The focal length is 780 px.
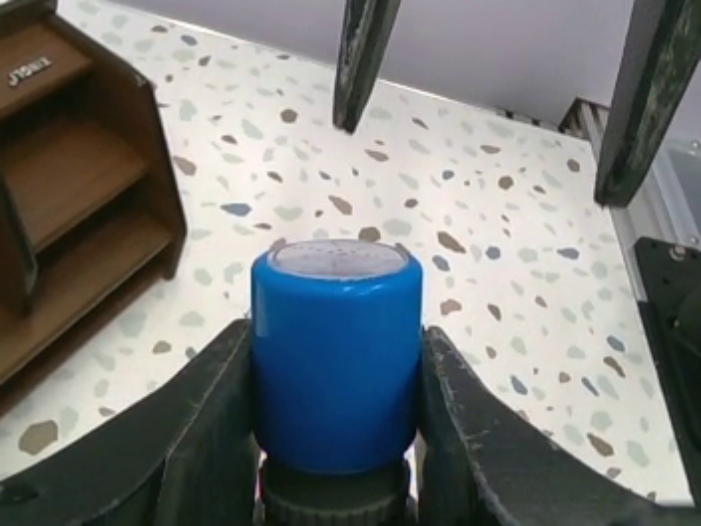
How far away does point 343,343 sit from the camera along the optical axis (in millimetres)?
116

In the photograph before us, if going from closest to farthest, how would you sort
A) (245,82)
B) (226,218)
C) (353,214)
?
(226,218) → (353,214) → (245,82)

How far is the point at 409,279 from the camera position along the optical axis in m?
0.120

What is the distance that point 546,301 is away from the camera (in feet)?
1.951

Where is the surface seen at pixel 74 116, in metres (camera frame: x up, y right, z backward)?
(0.083, -0.156, -0.440)

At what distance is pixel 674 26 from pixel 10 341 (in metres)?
0.354

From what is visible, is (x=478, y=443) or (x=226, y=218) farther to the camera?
(x=226, y=218)

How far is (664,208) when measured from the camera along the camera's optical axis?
714mm

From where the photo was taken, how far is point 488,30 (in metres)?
0.736

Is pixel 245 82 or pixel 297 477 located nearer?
pixel 297 477

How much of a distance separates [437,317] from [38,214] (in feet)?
0.904

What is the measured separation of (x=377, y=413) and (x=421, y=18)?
0.664m

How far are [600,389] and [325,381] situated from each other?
478mm

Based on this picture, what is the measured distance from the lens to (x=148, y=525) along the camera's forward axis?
66mm

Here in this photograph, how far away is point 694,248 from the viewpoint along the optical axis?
2.234ft

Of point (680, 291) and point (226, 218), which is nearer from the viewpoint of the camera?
point (226, 218)

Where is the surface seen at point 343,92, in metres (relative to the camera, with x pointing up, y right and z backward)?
(0.032, -0.001, -0.145)

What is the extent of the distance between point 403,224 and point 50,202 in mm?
279

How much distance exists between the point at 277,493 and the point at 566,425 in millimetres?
436

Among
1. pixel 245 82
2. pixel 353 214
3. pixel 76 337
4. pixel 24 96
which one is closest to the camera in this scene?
pixel 24 96

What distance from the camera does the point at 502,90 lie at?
2.580 feet

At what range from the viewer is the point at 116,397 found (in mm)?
440

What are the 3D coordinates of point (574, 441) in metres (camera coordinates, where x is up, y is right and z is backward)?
(-0.117, 0.149, -0.517)
